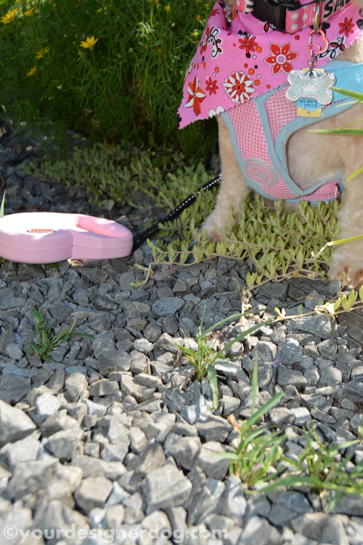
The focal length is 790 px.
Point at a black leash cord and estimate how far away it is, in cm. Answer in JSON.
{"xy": [174, 213], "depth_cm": 89.2}
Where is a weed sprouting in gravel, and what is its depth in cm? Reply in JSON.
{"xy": [51, 337], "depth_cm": 71.5}
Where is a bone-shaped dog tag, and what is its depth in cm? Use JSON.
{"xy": [310, 90], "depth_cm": 71.2}
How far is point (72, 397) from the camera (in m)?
0.650
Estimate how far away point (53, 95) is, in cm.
103.4
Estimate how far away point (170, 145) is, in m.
1.106
